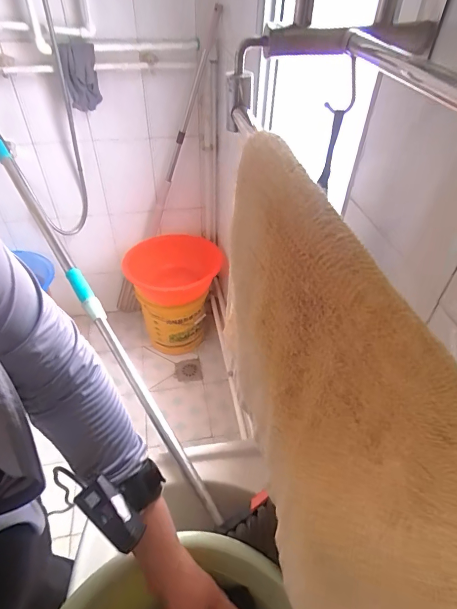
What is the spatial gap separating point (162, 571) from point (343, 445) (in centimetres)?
34.7

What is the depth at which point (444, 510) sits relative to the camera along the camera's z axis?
10.0cm

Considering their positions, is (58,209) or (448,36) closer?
(448,36)

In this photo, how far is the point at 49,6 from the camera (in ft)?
3.307

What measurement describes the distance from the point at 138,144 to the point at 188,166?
215 millimetres

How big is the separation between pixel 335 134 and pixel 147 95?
0.992m

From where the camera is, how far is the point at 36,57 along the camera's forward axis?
1.074 m

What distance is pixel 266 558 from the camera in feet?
1.603

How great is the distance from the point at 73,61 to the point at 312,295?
1.218 meters

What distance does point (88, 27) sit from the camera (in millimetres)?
1022

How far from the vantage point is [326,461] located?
167mm

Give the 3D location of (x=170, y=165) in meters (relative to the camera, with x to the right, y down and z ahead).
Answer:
(-0.204, -0.490, 1.334)

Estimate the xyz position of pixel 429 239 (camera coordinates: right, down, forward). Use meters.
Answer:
(0.341, -0.110, 0.646)

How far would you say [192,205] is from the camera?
159.0 centimetres

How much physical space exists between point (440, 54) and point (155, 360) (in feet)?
4.927

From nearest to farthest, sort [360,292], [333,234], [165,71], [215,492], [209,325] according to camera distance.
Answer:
[360,292]
[333,234]
[215,492]
[165,71]
[209,325]

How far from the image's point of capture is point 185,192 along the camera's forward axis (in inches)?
61.51

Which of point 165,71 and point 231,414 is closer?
point 165,71

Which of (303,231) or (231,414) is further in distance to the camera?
(231,414)

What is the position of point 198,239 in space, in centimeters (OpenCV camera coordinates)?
(-12.1, -26.2, 153.2)

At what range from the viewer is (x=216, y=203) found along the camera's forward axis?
1515 millimetres

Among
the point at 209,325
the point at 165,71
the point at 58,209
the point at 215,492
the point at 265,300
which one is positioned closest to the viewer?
the point at 265,300

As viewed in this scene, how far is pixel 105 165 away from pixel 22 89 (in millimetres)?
327
